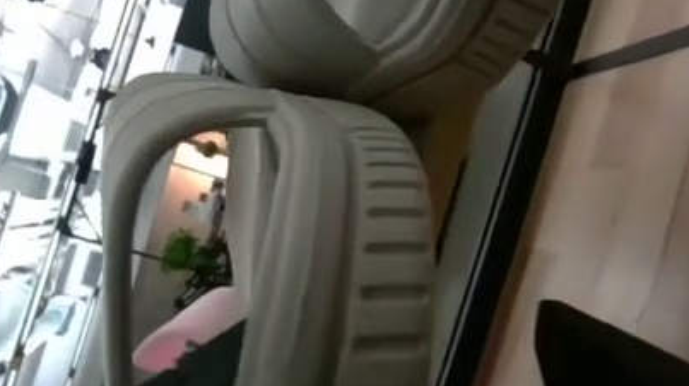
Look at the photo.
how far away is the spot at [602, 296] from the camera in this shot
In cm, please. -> 27.9
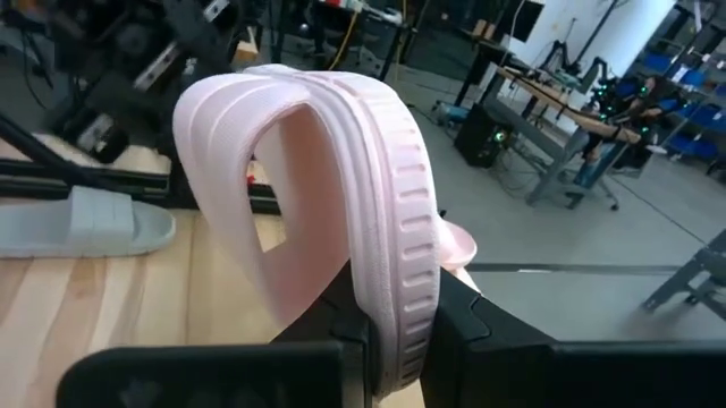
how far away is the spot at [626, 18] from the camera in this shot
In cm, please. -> 359.3
